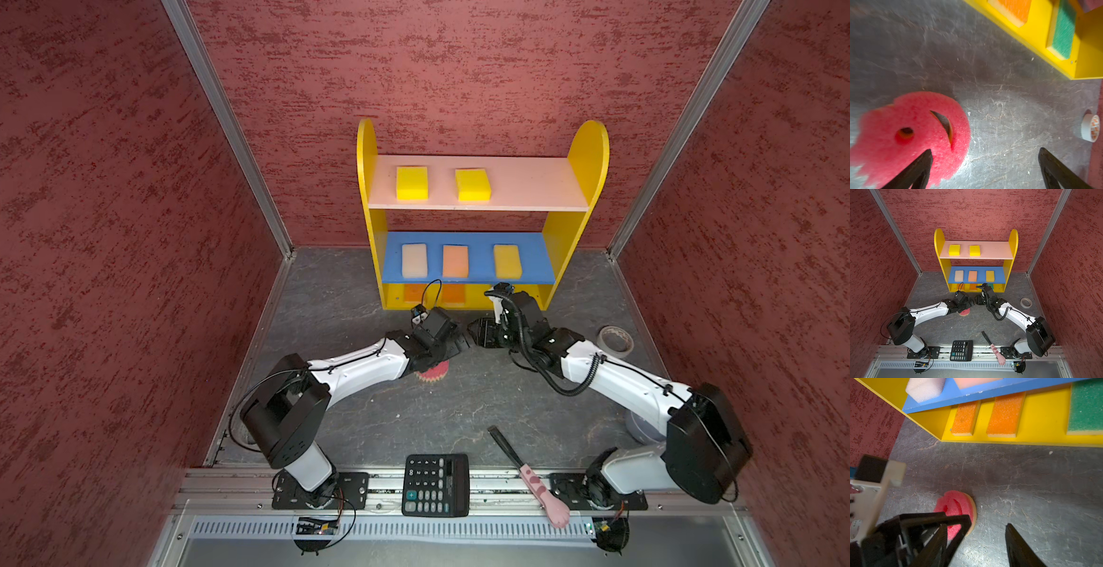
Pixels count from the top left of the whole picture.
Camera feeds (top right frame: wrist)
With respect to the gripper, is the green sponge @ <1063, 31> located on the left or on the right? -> right
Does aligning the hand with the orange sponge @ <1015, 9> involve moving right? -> yes
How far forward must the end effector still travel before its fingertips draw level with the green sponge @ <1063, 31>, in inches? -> 8.3 inches
